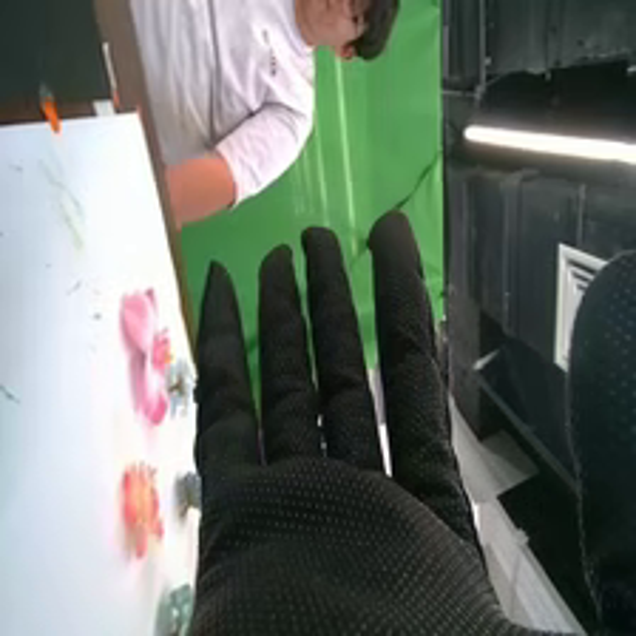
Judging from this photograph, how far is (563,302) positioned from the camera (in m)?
1.906

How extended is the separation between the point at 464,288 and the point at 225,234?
85.44 inches

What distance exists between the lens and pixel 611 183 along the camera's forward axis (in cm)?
160.3

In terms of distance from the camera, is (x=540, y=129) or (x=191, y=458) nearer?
(x=191, y=458)

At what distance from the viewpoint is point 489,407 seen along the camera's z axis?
10.653ft

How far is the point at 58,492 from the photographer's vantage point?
7.30 inches

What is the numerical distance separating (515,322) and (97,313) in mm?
2578

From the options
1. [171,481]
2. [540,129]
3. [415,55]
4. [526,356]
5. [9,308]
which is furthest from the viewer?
[526,356]

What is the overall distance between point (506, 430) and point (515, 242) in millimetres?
1567

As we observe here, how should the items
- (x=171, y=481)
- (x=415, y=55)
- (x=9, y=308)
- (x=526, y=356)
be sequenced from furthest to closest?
(x=526, y=356) > (x=415, y=55) > (x=171, y=481) > (x=9, y=308)

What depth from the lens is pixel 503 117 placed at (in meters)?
2.299

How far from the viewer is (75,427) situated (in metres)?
0.207

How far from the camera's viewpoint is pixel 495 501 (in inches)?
113.79

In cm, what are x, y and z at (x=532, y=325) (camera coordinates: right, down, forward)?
(143.1, 3.7, 215.5)

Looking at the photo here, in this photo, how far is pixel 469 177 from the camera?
2.532 meters

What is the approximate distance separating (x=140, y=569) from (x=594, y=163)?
217.4 centimetres

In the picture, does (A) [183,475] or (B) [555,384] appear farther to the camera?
(B) [555,384]

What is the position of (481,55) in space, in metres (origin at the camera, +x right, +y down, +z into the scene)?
(1.149, -1.048, 2.281)

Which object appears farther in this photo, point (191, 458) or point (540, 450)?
point (540, 450)

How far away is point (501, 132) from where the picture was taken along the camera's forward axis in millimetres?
2125

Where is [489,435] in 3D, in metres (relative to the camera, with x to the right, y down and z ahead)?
(1.765, 0.708, 3.336)

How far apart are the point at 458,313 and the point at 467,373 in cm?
39.1

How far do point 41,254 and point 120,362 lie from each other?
0.087 metres
